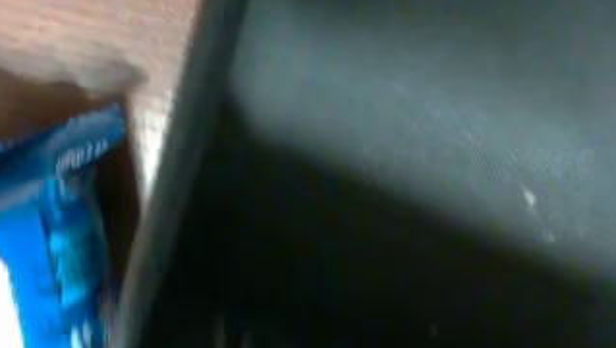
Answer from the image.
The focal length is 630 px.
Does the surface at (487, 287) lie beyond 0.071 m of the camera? yes
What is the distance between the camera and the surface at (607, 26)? 0.150 m, roughly.
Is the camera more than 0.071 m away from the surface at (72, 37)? yes
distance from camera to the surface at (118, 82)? About 0.161 m.
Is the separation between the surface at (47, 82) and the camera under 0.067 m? no
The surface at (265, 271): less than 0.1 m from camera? no
